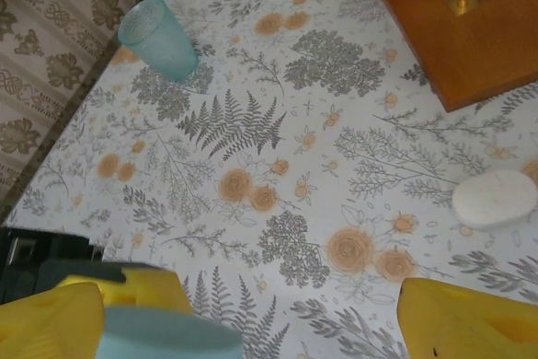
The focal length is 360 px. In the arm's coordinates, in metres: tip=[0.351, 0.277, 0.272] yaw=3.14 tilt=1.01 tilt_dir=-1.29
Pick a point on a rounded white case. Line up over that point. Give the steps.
Rounded white case: pixel (494, 199)
Going straight down, the gripper lands at: (376, 339)
Gap right in the image ≈ 0.111 m
Gap up in the image ≈ 0.093 m
Image right, in the arm's axes = (cos(yaw), sin(yaw)) = (cos(3.14), sin(3.14)) = (-1.000, 0.002)
Image up, in the arm's axes = (-sin(yaw), cos(yaw)) = (-0.002, -1.000)
Move = gap right × image right + gap up × image up = 0.111 × (-1.000, 0.002) + 0.093 × (-0.002, -1.000) = (-0.111, -0.093) m
New position = tip + move = (0.351, 0.277) + (-0.111, -0.093) = (0.240, 0.184) m
Length of the move = √((-0.111)² + (-0.093)²) = 0.145 m
Lined up already (within 0.02 m)? 0.145 ≥ 0.02, so no
